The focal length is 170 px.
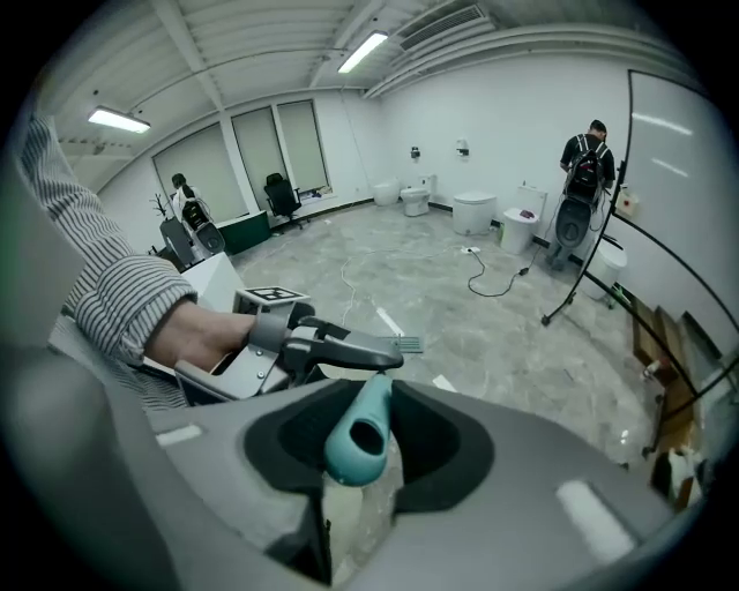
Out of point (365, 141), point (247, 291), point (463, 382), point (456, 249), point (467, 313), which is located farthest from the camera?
point (365, 141)

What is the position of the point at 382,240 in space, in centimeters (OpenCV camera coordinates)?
(15.2, -68.4, 217.5)

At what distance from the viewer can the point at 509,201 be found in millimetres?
1907

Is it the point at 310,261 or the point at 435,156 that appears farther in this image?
the point at 435,156

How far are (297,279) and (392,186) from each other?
3035 millimetres

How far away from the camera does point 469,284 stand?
1.345m

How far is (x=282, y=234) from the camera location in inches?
120.17

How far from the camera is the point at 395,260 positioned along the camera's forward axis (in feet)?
5.813

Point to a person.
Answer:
(589,155)

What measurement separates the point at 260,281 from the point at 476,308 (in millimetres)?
2186

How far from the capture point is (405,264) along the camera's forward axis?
1.673m

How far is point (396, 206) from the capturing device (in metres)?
3.509

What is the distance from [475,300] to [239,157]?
4.450 metres

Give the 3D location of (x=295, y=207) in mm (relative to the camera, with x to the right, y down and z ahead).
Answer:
(-1503, -1723, 3094)

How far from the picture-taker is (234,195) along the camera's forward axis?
2717mm

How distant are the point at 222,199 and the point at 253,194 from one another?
656mm

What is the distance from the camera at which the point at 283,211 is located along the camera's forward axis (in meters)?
3.031

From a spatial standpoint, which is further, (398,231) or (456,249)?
(398,231)
